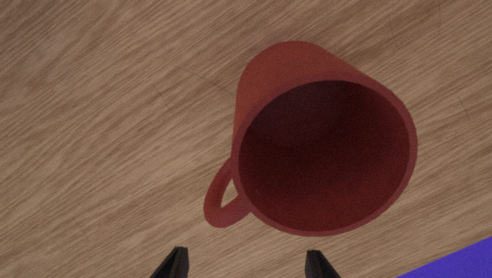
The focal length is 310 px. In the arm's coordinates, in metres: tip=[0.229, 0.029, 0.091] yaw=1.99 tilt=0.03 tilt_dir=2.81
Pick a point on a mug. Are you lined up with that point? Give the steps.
Mug: at (313, 145)
Where the gripper would land: (246, 215)
Error right in the image ≈ 0.044 m
Error up in the image ≈ 0.006 m
Image right, in the arm's axes = (cos(yaw), sin(yaw)) = (cos(1.99), sin(1.99)) = (-0.407, 0.913)
Image up, in the arm's axes = (-sin(yaw), cos(yaw)) = (-0.913, -0.407)
Move = error right × image right + error up × image up = 0.044 × (-0.407, 0.913) + 0.006 × (-0.913, -0.407) = (-0.023, 0.038) m
New position = tip + move = (0.229, 0.029) + (-0.023, 0.038) = (0.206, 0.067) m
Distance to move = √((-0.023)² + 0.038²) = 0.044 m
Lined up (within 0.02 m)? 0.044 ≥ 0.02, so no
